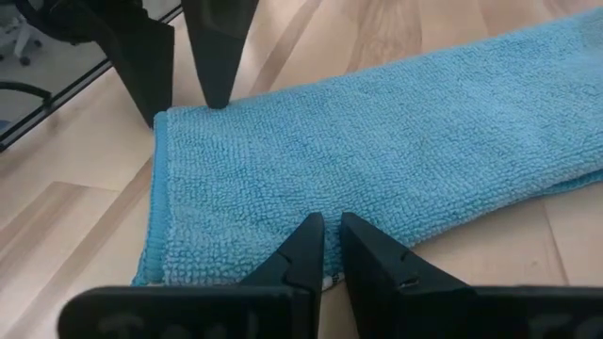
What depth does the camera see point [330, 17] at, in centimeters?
26.2 centimeters

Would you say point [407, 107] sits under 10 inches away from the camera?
yes

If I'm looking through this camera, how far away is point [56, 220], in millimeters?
136 millimeters

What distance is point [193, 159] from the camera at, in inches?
5.1 inches

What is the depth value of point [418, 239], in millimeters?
104 millimeters

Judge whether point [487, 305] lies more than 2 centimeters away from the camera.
yes

